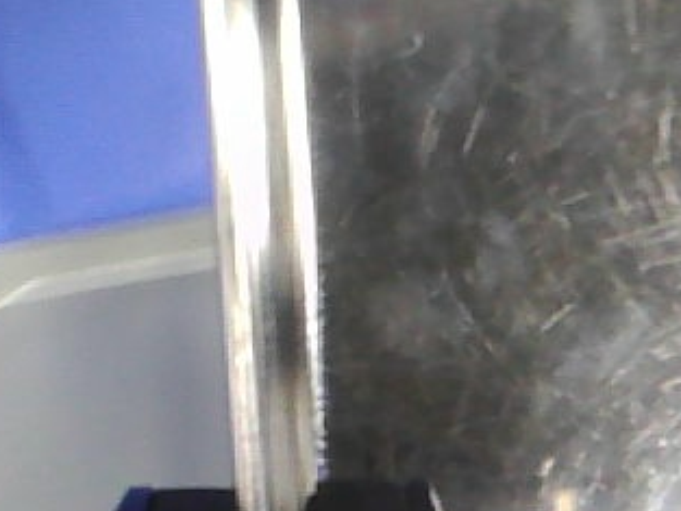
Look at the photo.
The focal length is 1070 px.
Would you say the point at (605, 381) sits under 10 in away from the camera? Yes.
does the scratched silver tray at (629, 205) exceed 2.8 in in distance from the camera Yes.
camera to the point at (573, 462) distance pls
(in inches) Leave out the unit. 6.0
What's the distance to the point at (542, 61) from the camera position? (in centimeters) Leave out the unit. 16.2
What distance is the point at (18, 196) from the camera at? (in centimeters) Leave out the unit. 35.8
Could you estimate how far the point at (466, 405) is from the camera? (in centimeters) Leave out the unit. 15.3
